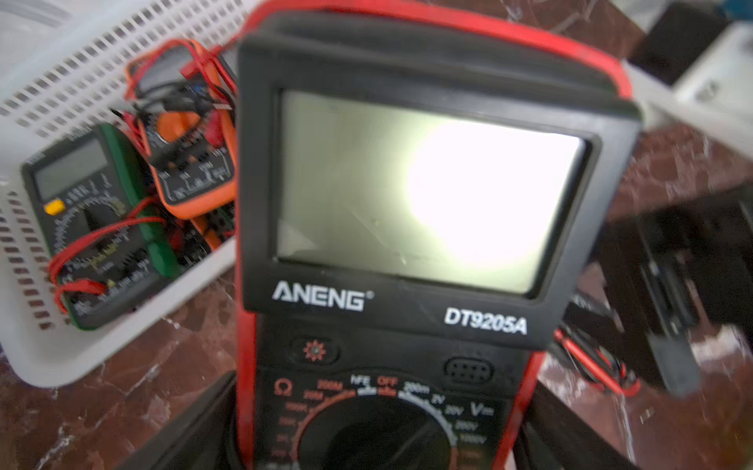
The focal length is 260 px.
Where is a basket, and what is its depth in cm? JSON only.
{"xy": [61, 90], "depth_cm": 25.8}
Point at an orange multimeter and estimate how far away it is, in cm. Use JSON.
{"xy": [186, 139], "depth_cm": 23.7}
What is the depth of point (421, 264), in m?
0.06
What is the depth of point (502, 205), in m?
0.06
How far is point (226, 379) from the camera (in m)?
0.09
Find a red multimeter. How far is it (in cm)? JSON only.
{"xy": [437, 132], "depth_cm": 5.5}
